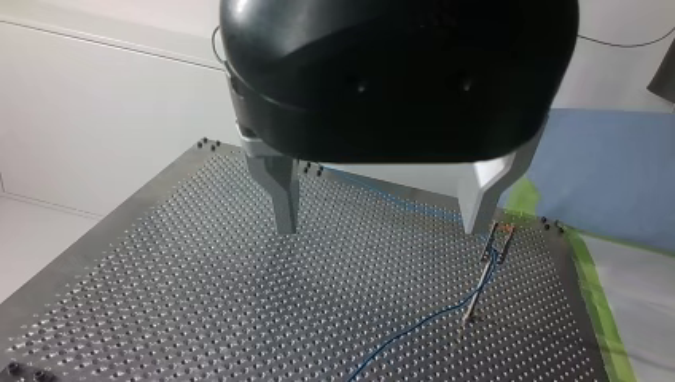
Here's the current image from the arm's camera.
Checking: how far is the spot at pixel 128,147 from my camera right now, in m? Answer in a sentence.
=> The camera sees the spot at pixel 128,147 at a depth of 1.693 m.
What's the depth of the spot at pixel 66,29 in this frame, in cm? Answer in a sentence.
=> The z-distance from the camera to the spot at pixel 66,29 is 153.2 cm.
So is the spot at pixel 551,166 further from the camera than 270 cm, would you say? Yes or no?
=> no
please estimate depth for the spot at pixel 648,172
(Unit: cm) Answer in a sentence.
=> The distance between the lens and the spot at pixel 648,172 is 124.9 cm.
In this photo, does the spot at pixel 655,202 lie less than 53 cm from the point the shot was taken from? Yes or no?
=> no
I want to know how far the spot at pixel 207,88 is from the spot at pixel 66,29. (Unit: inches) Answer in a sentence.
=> The vector from the spot at pixel 207,88 to the spot at pixel 66,29 has a length of 19.1 in.
